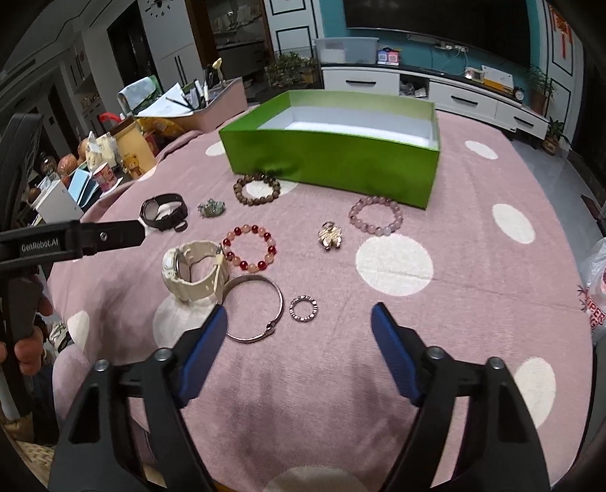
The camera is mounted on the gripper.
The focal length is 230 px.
<question>What's the distance to point 339,58 from the camera position? Reply in plain English.</question>
<answer>I'd say 134.0 cm.</answer>
<question>What distance is there between point 383,282 and point 300,76? Reply in plain English.</question>
<answer>roughly 208.9 cm</answer>
<question>Does point 338,218 lie farther from the camera than point 383,282? Answer yes or no.</question>
<answer>Yes</answer>
<question>closest to cam between point 309,288 and point 181,363? Reply in plain English.</question>
<answer>Point 181,363.</answer>
<question>Any idea how far point 338,218 is from point 153,135? Reply in plain English.</question>
<answer>Somewhere around 53.3 cm.</answer>
<question>Is the separation between point 300,76 and the camera under 300 cm? Answer yes or no.</question>
<answer>Yes</answer>
<question>What's the camera's distance to point 153,135? Reply in plain English.</question>
<answer>Around 46.1 cm.</answer>
